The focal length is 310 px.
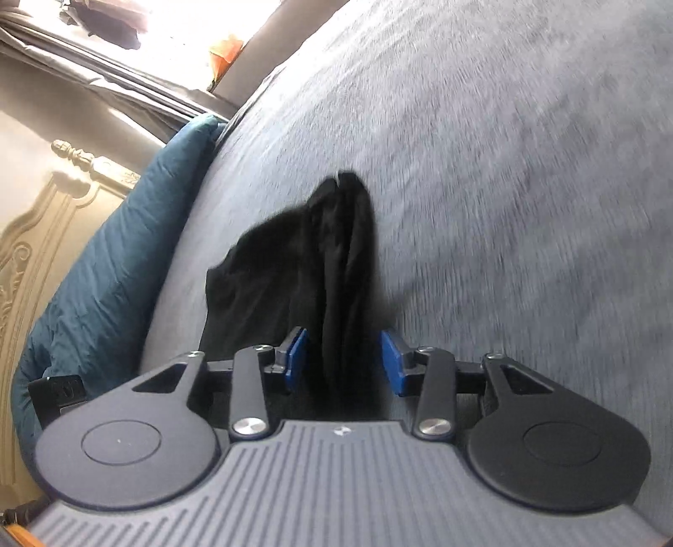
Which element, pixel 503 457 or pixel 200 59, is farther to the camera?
pixel 200 59

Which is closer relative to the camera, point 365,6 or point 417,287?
point 417,287

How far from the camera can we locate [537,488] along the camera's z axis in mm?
36

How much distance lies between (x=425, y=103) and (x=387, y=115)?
0.033m

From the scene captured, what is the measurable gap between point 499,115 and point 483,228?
0.191 feet

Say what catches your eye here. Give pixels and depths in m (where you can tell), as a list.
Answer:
- soft grey sheet (505, 168): 0.106 m
- puffy dark blue blanket (114, 269): 0.639 m
- cream headboard (46, 219)

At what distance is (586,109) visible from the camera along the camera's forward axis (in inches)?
3.20

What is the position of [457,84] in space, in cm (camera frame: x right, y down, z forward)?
(6.4, -10.4, 14.5)

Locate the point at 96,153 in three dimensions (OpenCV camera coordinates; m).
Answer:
(-1.174, -0.555, 1.066)

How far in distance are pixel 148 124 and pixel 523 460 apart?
5.623ft

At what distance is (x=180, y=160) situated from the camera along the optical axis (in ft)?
2.569

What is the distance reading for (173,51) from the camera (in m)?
1.297

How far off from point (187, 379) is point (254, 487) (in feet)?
0.128

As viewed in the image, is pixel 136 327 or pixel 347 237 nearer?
pixel 347 237

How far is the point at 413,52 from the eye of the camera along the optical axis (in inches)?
7.83

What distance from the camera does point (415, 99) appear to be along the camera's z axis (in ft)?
0.561

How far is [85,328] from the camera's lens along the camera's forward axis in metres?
0.577

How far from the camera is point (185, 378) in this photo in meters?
0.071
